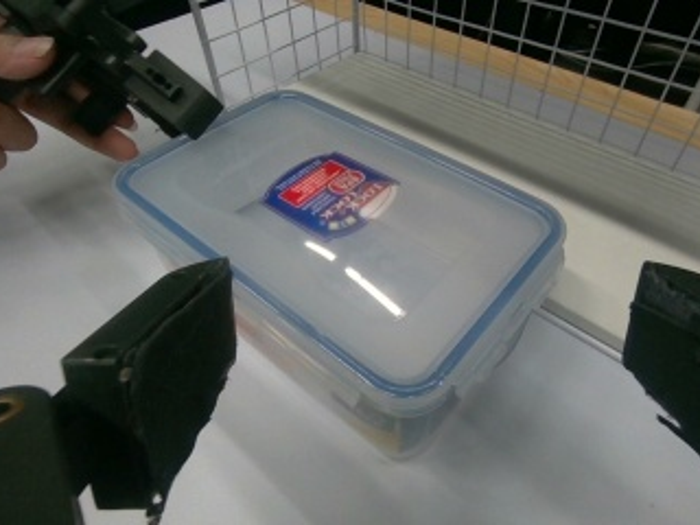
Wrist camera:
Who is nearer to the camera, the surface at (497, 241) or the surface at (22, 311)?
The surface at (497, 241)
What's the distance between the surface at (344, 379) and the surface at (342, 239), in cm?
6.3 cm
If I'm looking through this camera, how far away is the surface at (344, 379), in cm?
15.8 cm
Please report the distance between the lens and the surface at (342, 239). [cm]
19.8 cm
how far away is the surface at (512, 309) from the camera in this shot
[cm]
17.5 cm
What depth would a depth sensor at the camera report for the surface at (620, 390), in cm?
21.9 cm
